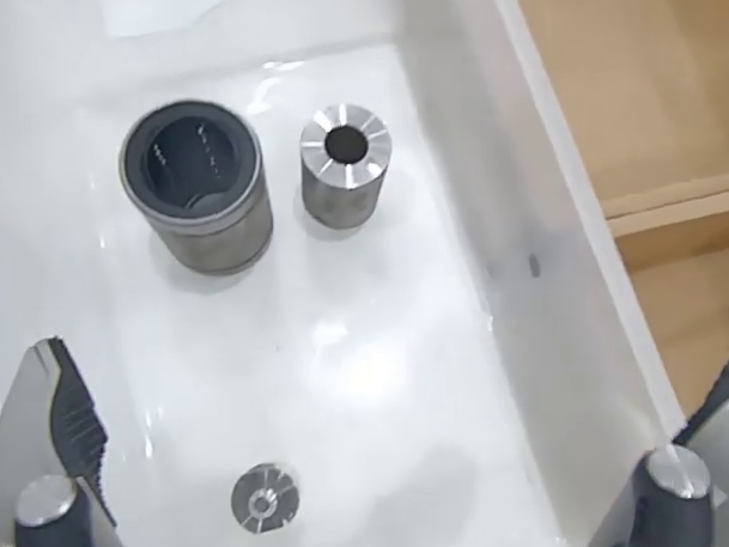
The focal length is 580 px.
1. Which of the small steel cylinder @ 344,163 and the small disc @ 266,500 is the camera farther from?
the small steel cylinder
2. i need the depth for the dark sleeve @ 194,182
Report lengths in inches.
9.7 in
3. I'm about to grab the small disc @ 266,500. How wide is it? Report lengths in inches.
0.9 in
